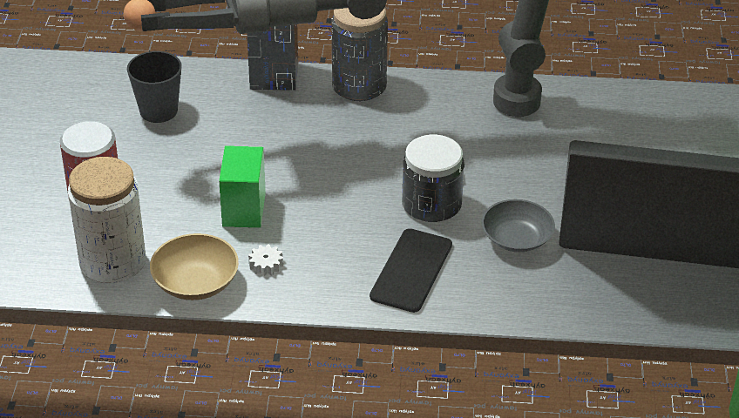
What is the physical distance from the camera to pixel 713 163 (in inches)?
89.21

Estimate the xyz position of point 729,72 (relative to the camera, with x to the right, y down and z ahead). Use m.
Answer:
(0.835, -0.316, 3.691)

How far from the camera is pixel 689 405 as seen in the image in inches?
115.59

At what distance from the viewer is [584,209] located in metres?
2.07

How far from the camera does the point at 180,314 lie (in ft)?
6.73

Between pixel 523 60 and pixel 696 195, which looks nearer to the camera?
pixel 696 195

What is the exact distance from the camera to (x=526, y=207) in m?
2.18

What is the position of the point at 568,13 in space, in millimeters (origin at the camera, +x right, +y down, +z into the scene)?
(483, -474, 3861)

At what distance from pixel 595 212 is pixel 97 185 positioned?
64.1cm

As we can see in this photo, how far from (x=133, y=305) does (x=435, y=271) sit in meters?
0.40

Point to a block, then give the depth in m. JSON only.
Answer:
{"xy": [242, 186], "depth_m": 2.124}

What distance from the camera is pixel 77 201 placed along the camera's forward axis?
2.01 metres

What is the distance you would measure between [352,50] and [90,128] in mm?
406

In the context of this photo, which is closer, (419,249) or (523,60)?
(419,249)

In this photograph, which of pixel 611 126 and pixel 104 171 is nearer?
pixel 104 171

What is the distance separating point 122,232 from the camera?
6.673ft

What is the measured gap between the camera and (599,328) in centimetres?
203.9

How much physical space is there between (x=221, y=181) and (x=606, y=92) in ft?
2.10
